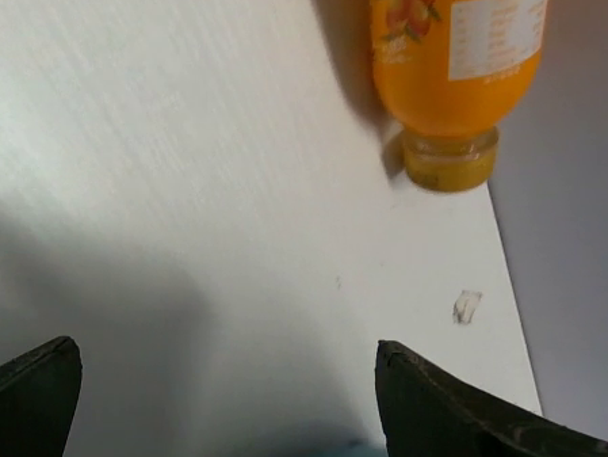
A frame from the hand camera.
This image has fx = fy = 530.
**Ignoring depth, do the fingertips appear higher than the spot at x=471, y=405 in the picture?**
yes

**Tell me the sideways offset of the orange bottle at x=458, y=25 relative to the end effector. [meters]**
right 0.075

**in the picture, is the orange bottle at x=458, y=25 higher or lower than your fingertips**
higher

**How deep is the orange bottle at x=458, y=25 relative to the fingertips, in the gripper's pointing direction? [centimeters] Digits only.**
9.6

